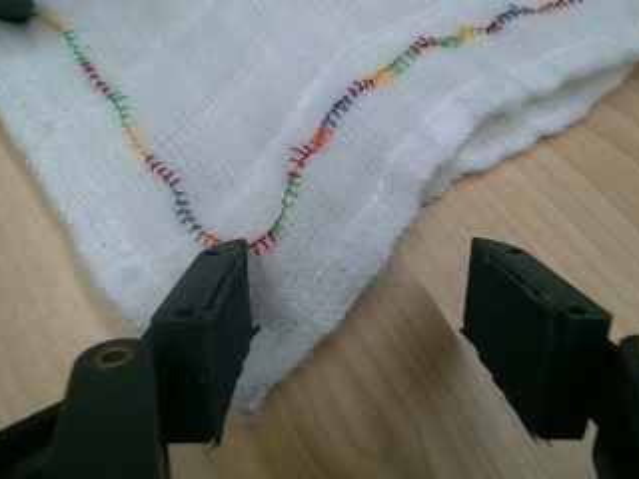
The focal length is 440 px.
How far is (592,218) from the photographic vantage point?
128mm

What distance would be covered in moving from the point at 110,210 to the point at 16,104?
4.8 centimetres

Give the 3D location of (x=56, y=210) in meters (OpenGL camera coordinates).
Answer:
(-0.070, 0.008, -0.116)

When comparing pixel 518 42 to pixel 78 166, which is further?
pixel 518 42

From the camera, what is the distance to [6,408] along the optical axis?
0.098 meters

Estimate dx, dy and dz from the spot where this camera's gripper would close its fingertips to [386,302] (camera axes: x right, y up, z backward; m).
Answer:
(0.008, -0.010, -0.002)

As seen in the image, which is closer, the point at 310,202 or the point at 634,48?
the point at 310,202

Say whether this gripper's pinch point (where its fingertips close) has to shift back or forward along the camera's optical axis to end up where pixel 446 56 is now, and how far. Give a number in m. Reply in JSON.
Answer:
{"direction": "forward", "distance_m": 0.027}

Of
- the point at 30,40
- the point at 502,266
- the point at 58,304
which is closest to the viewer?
the point at 502,266

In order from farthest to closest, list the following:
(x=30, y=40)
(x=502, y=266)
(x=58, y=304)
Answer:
(x=30, y=40) → (x=58, y=304) → (x=502, y=266)

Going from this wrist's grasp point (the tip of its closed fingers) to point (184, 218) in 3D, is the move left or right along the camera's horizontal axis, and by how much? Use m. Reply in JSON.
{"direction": "left", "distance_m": 0.040}

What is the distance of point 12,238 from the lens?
112 millimetres

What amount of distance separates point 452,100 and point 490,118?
1.4cm

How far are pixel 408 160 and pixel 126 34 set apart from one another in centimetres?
9.7

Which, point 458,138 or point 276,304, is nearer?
point 276,304

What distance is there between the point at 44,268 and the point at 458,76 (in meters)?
0.131

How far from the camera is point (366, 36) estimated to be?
139 mm

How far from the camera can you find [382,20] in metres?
0.142

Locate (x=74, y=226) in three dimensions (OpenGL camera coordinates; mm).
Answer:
(-65, 3, -114)

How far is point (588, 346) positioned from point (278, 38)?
0.120 metres

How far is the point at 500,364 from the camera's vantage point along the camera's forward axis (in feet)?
0.266

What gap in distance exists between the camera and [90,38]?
0.135 metres

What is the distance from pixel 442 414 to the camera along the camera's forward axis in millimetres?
105

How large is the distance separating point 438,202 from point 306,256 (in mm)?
47

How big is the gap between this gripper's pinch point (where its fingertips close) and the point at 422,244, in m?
0.022

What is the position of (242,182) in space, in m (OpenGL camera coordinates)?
(-0.018, 0.013, -0.102)

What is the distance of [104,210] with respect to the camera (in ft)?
0.378
